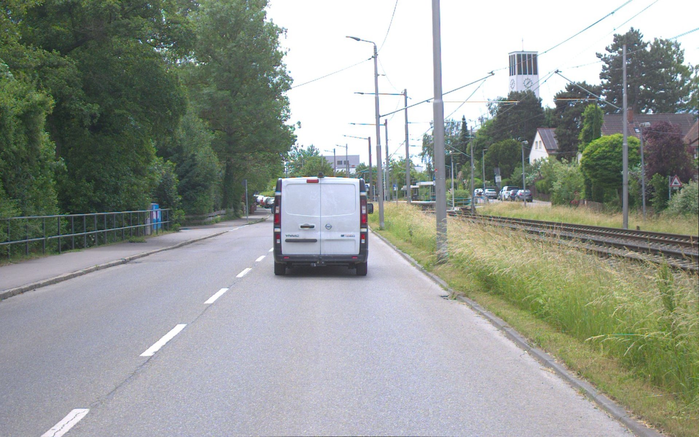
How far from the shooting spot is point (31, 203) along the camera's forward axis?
33.0m

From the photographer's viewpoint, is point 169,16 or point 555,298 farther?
point 169,16

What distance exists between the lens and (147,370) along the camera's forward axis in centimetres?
1118

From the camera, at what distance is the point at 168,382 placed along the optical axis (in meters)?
10.5

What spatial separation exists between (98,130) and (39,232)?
1076 centimetres

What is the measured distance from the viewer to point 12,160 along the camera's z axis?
30355 millimetres

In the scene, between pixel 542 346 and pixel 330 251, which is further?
pixel 330 251

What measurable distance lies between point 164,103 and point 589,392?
37986 millimetres

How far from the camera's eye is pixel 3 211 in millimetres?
30005

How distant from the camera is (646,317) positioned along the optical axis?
1027 centimetres

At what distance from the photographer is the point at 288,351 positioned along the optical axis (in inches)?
501

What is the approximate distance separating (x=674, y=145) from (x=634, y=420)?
241ft

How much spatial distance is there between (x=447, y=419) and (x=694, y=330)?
1.79 m

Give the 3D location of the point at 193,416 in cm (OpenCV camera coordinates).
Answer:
(-109, 143, 885)

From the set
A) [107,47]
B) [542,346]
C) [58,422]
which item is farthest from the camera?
[107,47]

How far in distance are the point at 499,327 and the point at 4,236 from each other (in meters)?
18.2

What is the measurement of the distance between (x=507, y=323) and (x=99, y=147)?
34.5m

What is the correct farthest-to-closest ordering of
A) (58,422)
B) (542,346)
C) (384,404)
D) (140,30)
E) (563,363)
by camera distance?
(140,30), (542,346), (563,363), (384,404), (58,422)

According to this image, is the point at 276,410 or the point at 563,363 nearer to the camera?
the point at 276,410

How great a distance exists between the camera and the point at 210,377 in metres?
10.8

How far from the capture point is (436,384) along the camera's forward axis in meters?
10.5

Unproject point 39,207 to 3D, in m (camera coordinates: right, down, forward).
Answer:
(-8.25, -0.17, 33.49)

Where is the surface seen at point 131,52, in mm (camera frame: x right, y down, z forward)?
(-8642, -6432, 50065)
